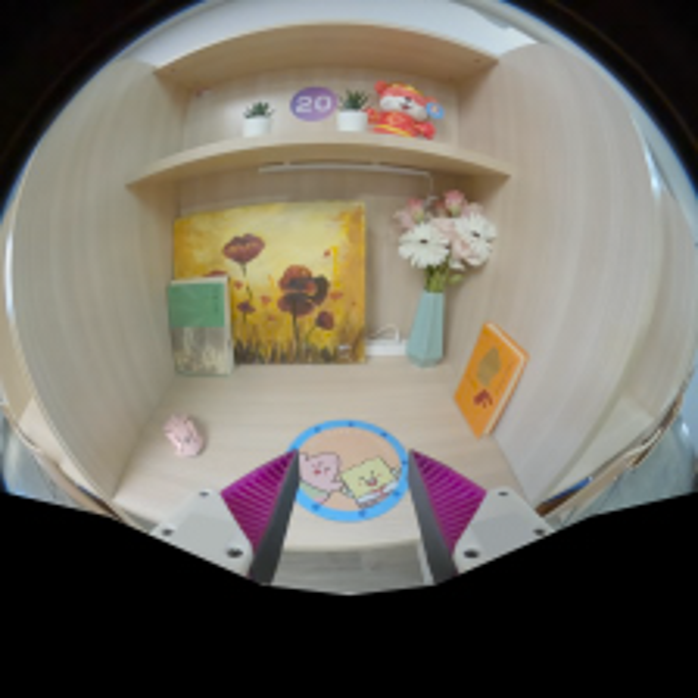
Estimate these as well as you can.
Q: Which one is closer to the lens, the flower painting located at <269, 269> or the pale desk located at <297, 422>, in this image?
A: pale desk
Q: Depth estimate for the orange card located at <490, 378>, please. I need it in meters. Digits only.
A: 0.459
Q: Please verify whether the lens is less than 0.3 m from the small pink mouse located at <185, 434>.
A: no
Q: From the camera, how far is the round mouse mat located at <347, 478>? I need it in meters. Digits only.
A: 0.412
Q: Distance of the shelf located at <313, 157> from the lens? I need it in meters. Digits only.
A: 0.460
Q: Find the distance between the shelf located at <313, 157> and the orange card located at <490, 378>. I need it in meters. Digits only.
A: 0.565
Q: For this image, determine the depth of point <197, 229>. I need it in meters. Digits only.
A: 0.554
